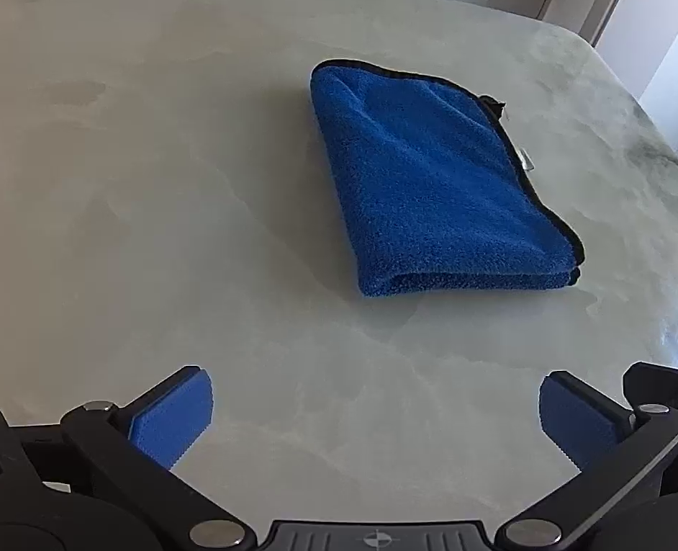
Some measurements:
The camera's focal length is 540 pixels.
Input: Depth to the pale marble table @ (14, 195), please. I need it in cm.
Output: 28.0 centimetres
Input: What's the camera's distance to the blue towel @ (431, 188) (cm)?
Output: 31.1 centimetres
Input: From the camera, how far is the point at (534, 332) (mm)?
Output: 298 millimetres
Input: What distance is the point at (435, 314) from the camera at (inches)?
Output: 11.5 inches
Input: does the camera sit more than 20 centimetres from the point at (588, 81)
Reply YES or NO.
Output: YES
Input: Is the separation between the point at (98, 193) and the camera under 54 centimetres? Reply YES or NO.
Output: YES
